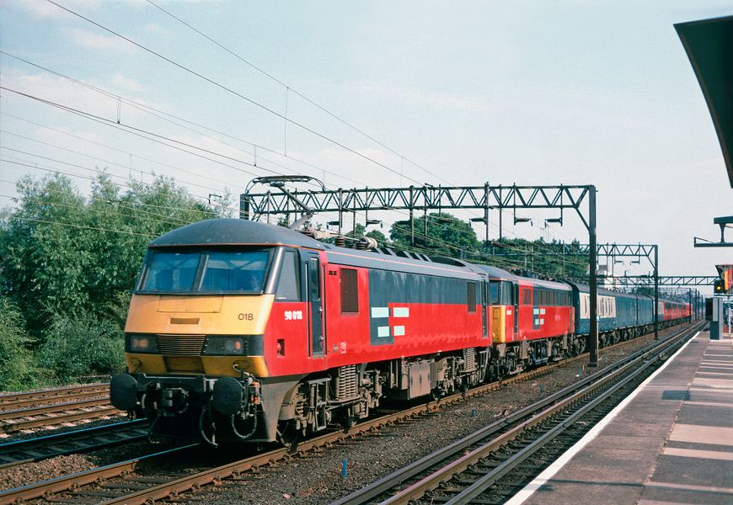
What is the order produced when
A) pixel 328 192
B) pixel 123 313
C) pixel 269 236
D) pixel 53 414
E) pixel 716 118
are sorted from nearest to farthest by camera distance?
1. pixel 716 118
2. pixel 269 236
3. pixel 53 414
4. pixel 328 192
5. pixel 123 313

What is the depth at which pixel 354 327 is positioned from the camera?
14.2 metres

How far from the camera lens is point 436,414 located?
707 inches

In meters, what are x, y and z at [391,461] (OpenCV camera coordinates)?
(0.41, 3.44, 12.41)

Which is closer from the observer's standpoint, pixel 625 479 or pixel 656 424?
pixel 625 479

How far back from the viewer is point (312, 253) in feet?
41.9

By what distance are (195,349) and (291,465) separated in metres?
2.53

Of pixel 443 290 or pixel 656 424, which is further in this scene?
pixel 443 290

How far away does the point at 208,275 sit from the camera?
11633 millimetres

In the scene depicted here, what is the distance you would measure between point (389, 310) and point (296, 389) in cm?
449

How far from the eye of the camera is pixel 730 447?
12.2 meters

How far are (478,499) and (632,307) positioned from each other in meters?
53.4

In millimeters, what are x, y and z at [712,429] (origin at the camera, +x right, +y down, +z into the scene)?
(6355, 3259, 13898)

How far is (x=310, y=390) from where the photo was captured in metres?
12.6

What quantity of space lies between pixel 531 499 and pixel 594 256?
27076 millimetres

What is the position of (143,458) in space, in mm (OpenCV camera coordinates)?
(-3416, 3157, 11594)

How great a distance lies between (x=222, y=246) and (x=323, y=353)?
101 inches

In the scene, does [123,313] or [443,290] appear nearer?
[443,290]

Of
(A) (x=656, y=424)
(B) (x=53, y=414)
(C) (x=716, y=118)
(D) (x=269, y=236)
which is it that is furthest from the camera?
(B) (x=53, y=414)

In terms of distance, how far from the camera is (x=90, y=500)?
9.69 meters

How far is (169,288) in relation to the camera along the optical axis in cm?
1177

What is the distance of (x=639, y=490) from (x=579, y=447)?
2.84 metres

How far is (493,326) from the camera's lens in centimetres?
2495
